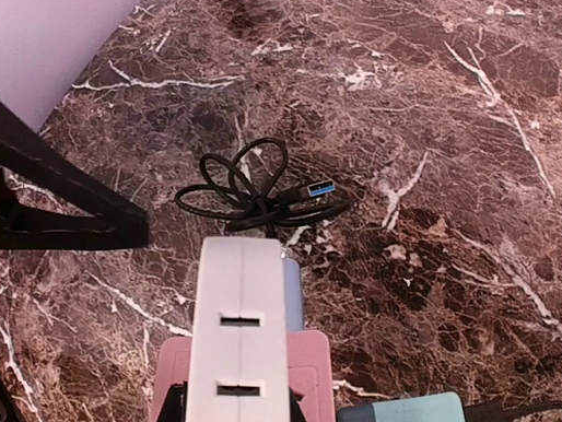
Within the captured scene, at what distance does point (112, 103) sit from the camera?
1.353 feet

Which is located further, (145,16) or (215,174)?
(145,16)

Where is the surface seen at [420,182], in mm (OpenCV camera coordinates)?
(104, -21, 267)

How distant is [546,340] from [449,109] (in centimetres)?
19.0

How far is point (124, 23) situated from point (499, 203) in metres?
0.545

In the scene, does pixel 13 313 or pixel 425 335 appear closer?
pixel 425 335

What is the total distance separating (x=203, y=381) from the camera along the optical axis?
6.9 cm

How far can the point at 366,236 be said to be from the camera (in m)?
0.263

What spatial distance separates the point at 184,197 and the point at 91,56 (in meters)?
0.377

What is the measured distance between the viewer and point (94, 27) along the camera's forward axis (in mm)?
498

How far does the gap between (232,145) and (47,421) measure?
0.944 feet

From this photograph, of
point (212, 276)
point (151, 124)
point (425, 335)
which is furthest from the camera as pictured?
point (151, 124)

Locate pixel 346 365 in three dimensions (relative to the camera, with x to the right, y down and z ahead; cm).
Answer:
(4.5, 10.2, 23.3)

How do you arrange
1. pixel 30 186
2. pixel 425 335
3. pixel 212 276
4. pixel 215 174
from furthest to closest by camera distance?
pixel 30 186 → pixel 215 174 → pixel 425 335 → pixel 212 276

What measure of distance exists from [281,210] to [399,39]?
7.95 inches

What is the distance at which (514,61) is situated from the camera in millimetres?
278

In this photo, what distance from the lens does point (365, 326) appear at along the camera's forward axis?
24.0cm

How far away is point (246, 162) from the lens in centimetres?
31.7

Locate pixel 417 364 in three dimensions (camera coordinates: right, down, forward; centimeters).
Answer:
(9.0, 9.9, 22.0)

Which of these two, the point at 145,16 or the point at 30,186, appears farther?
the point at 145,16

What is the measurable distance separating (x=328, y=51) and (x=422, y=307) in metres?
0.247

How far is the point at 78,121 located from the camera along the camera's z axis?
42.3cm

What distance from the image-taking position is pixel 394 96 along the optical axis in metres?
0.300
